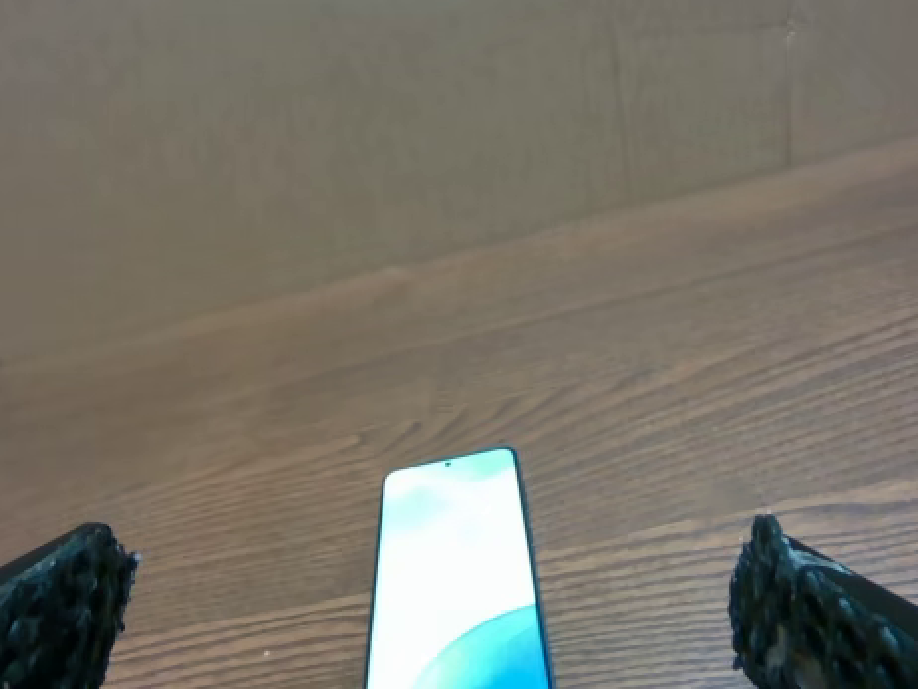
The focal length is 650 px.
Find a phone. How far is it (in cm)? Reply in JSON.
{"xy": [458, 638], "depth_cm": 26.2}
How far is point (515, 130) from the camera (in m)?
0.572
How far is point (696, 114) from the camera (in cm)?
56.9
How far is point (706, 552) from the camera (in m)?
0.275
